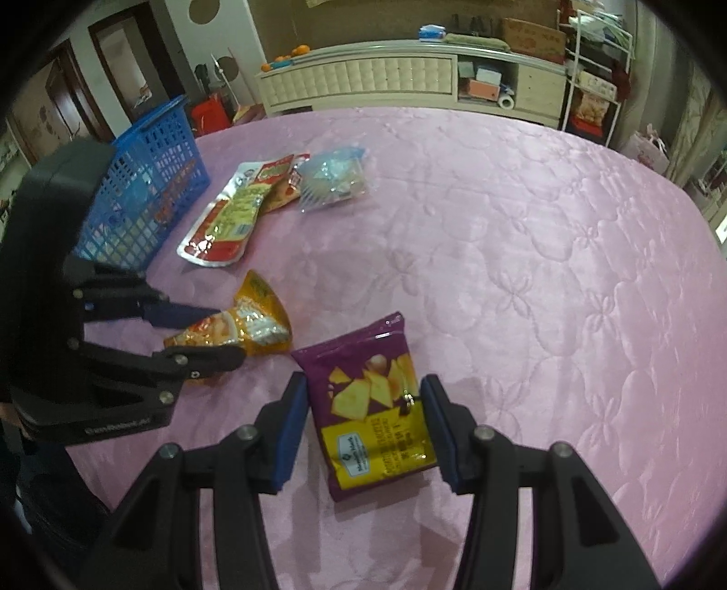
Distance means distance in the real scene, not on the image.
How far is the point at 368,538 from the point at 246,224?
0.24 m

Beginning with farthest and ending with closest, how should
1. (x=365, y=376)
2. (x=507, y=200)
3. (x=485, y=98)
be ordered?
(x=485, y=98) > (x=507, y=200) > (x=365, y=376)

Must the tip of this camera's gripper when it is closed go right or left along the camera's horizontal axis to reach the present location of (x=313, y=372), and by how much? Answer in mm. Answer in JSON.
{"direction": "left", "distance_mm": 23}

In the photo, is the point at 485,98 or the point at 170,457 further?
the point at 485,98

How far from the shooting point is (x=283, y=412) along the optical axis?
9.0 centimetres

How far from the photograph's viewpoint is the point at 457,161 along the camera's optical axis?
237 mm

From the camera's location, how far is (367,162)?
0.25m

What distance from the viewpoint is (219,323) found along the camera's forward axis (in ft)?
0.49

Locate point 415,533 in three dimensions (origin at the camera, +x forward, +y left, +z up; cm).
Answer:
(10.2, -2.5, -11.2)

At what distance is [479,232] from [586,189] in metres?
0.16

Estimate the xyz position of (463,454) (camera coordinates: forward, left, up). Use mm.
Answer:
(71, -29, -44)

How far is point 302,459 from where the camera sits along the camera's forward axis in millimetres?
129

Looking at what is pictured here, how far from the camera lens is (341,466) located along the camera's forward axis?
10.3cm

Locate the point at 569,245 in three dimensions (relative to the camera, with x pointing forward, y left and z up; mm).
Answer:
(171, -160, 49)

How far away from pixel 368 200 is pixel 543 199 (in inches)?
6.28

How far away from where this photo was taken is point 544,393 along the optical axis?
0.13m

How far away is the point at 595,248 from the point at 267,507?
293 millimetres

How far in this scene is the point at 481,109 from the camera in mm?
1064

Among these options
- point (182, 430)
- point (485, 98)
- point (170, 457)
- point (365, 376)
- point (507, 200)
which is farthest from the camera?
point (485, 98)

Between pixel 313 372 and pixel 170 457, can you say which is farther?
pixel 313 372

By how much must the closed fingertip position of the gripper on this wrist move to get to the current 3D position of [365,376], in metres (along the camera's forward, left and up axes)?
(-0.013, 0.001, 0.008)

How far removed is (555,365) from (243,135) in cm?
50.2

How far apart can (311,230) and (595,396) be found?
0.23 m

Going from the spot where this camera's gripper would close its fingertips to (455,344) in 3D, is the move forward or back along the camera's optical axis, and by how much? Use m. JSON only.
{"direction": "forward", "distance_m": 0.021}

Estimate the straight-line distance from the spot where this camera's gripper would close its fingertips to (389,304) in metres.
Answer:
0.06

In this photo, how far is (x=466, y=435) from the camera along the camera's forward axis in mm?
78

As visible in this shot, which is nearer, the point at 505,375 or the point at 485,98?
the point at 505,375
